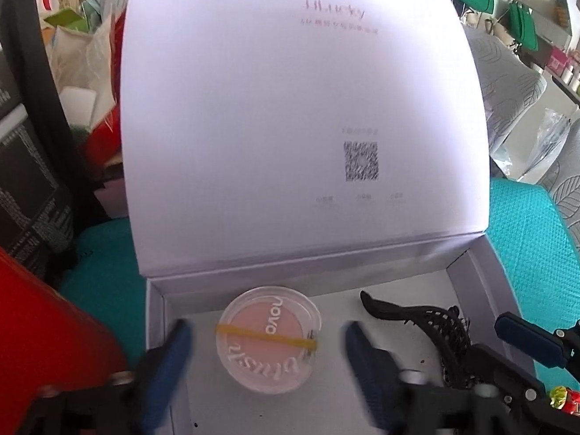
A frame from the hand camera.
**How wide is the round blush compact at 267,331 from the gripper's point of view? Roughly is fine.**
5 centimeters.

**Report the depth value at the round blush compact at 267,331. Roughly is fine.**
13 centimeters.

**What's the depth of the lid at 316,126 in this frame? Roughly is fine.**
11 centimeters.

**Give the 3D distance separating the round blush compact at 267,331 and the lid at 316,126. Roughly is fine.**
10 centimeters.

